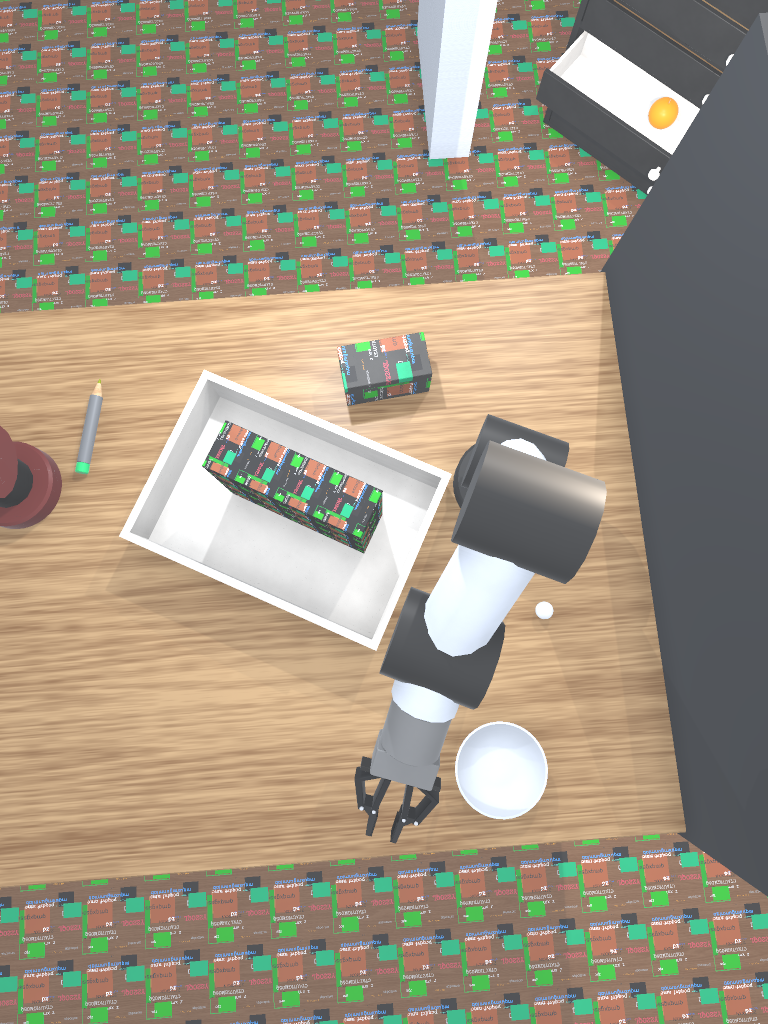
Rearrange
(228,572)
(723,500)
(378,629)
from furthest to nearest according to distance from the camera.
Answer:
(228,572) > (378,629) > (723,500)

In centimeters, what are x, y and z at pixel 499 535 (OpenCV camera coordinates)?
(9.9, 2.0, 56.0)

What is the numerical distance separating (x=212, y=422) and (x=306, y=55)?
5.308 feet

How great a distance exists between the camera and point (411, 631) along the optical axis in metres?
0.67

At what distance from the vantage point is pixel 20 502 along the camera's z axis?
92.8 cm

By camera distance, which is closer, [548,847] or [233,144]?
[548,847]

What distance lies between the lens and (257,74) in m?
1.98

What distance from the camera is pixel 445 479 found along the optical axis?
895mm

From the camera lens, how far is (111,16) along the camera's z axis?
2.02 m

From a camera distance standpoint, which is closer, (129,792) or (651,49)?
(129,792)

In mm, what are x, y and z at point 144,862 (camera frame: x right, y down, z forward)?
(-324, 473, 879)

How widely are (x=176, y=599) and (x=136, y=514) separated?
14.0 cm

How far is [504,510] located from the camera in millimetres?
550

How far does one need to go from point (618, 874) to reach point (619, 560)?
1.06 metres

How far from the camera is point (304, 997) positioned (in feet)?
5.07

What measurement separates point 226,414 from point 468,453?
369mm

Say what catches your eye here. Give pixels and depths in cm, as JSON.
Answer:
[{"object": "ball", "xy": [544, 610], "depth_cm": 91.4}]

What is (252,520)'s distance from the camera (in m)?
0.96
